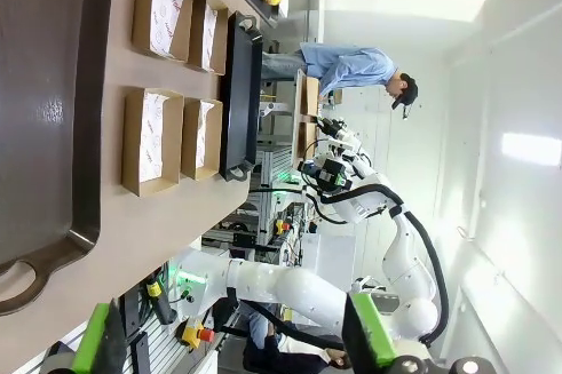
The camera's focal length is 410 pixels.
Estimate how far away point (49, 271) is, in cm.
36.9
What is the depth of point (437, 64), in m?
4.39
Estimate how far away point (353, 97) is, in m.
4.76
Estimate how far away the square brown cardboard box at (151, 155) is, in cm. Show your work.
Actual span ~ 15.7 cm
Endpoints: (150, 194), (155, 88)
Span in pixels = sqrt((155 - 150)**2 + (194 - 88)**2) = 106 px
Distance from the camera = focal length * actual span / span in pixels = 410 * 15.7 / 106 = 60.7 cm
